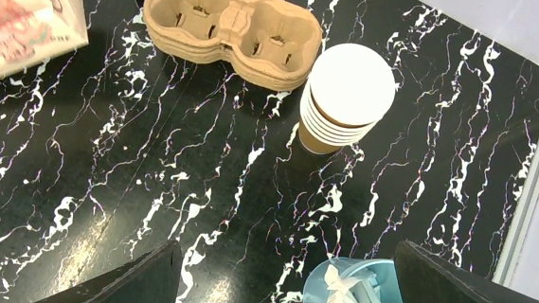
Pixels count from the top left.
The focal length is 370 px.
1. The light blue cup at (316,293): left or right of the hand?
right
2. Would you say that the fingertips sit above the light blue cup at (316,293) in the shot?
yep
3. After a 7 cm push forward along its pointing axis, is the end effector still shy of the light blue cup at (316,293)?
yep
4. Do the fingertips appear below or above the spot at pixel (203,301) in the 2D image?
above
